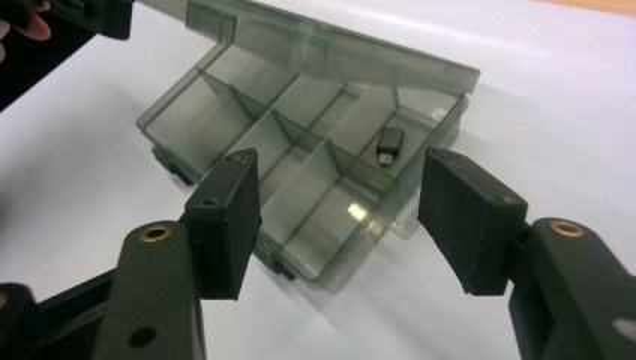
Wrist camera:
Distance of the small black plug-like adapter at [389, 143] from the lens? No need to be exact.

Its depth is about 209 mm.

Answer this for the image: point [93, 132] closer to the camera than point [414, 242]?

No

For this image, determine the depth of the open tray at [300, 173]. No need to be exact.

182 mm from the camera.

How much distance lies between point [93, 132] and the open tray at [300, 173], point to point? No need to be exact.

Looks like 271 mm.

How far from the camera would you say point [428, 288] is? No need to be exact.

Roughly 172 mm from the viewpoint.

